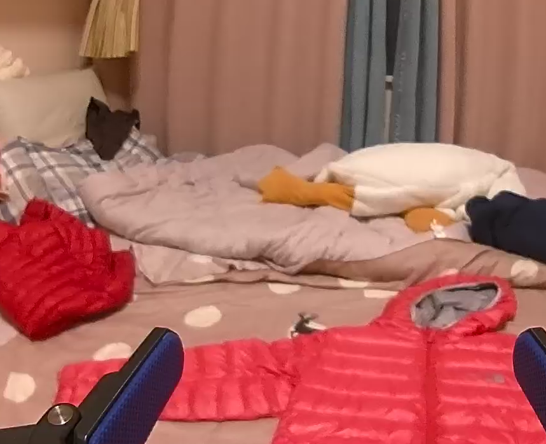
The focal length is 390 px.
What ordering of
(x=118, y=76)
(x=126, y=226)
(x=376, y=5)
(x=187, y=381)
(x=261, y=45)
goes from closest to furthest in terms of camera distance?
(x=187, y=381)
(x=126, y=226)
(x=376, y=5)
(x=261, y=45)
(x=118, y=76)

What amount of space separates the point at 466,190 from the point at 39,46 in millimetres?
1816

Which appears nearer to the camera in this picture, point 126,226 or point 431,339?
point 431,339

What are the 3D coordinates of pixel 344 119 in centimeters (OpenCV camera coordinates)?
(29.1, -43.0, 160.0)

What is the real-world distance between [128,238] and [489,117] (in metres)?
1.412

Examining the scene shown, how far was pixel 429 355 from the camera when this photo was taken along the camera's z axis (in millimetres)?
563

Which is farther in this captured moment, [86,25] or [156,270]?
[86,25]

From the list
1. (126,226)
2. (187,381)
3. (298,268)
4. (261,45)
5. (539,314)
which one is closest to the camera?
(187,381)

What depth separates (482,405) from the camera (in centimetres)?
43.2

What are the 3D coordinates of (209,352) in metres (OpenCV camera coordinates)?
(-0.106, 0.205, 0.599)

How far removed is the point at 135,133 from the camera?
5.221 feet

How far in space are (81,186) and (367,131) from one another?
3.689 ft

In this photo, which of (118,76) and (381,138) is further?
(118,76)

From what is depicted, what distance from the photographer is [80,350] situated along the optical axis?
63.2cm

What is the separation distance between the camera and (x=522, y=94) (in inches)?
51.96

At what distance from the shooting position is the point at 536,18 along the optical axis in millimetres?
1193

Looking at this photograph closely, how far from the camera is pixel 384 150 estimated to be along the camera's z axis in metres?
1.047

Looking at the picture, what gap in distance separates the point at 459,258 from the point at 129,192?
95.3 cm

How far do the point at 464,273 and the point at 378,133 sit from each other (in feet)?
3.075

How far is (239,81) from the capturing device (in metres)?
1.671

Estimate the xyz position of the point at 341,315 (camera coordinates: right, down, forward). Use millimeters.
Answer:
(128, 178, 730)

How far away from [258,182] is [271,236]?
35.0 centimetres

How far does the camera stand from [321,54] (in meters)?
1.537
